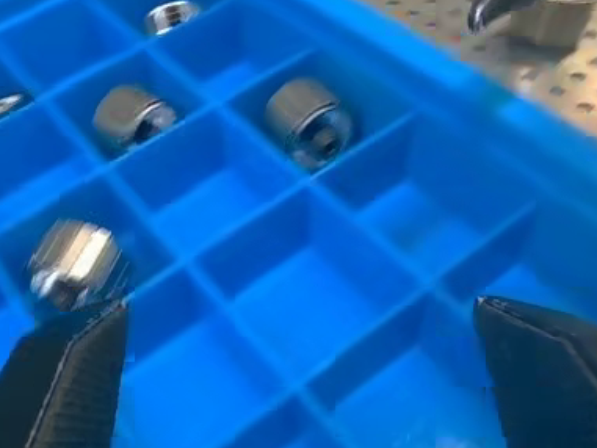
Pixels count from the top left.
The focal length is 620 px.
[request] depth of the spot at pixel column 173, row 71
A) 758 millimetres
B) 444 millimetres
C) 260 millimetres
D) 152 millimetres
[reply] C)
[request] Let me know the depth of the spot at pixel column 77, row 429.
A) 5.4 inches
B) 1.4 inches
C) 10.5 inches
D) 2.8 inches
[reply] D)
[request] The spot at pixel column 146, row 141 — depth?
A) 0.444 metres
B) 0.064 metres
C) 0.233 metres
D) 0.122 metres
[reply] C)
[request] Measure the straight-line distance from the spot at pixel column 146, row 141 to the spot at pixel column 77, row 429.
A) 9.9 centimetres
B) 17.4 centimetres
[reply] B)
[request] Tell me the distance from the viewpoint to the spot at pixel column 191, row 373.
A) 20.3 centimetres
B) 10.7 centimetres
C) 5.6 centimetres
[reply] A)
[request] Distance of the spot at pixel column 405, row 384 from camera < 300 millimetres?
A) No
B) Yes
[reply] B)
